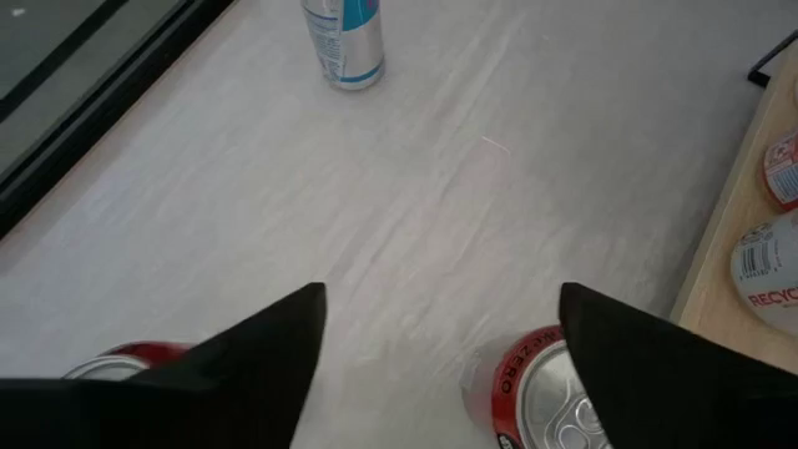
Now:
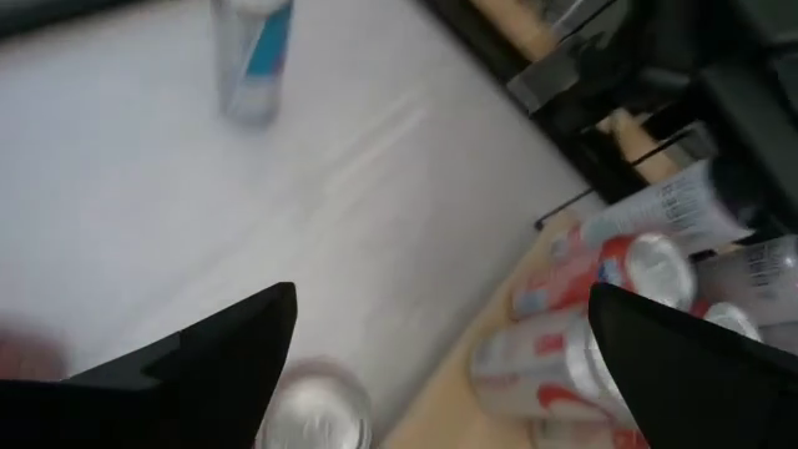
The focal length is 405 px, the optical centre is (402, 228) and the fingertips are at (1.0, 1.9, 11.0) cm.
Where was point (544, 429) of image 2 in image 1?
out of view
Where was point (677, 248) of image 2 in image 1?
out of view
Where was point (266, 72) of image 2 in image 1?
[361, 23]
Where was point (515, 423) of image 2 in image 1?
out of view
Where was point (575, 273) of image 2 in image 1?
out of view
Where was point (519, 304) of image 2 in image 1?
[781, 180]
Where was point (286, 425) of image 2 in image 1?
[546, 399]
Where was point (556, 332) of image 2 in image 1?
out of view
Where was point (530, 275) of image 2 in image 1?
[782, 139]
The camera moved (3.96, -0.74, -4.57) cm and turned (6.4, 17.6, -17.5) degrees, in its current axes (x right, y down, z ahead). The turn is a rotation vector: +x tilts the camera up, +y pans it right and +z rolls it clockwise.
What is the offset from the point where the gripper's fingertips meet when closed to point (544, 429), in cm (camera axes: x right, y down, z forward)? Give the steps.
In image 1: out of view, so can't triangulate
Depth: about 29.9 cm
Right of the camera: about 10.6 cm
Down from the camera: about 15.0 cm
From the fingertips = (right, down, depth) - fingertips = (10.6, 15.0, 29.9) - (1.0, 1.9, 11.0) = (9.6, 13.1, 18.9) cm
Between the fingers? no
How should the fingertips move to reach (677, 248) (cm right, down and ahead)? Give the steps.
In image 1: out of view, so can't triangulate
Depth: about 26.2 cm
Right of the camera: about 18.0 cm
Down from the camera: about 1.3 cm
From the fingertips = (right, down, depth) - fingertips = (18.0, 1.3, 26.2) - (1.0, 1.9, 11.0) = (17.0, -0.6, 15.2) cm
Between the fingers? no
